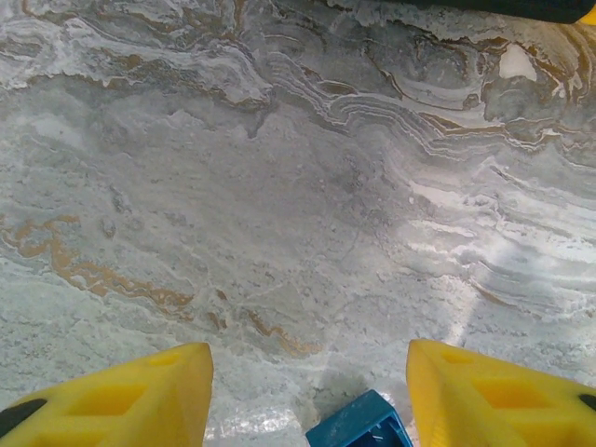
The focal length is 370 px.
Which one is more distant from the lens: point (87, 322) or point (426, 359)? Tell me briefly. point (87, 322)
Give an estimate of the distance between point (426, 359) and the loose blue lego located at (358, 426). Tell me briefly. I'd say 6.5 centimeters.
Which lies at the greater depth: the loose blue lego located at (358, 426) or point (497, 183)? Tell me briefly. I'd go with point (497, 183).
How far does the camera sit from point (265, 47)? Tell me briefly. Estimated at 14.8 centimeters.
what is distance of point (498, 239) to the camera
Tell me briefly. 16.8 centimeters from the camera.
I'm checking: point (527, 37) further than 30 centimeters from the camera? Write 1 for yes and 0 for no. 0
